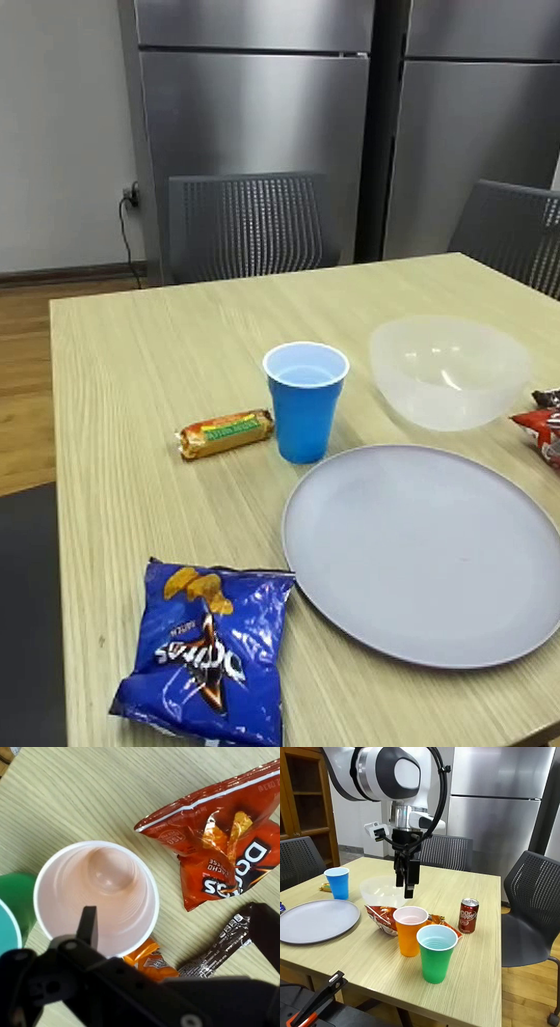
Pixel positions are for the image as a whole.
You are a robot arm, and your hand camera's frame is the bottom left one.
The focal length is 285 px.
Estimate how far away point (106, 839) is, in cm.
31.5
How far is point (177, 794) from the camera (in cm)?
29.8
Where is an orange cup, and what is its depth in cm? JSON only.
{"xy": [103, 898], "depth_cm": 32.7}
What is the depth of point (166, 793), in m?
0.299
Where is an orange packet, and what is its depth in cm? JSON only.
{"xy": [154, 964], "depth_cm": 30.6}
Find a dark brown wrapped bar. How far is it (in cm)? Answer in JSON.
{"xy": [221, 947], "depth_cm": 32.6}
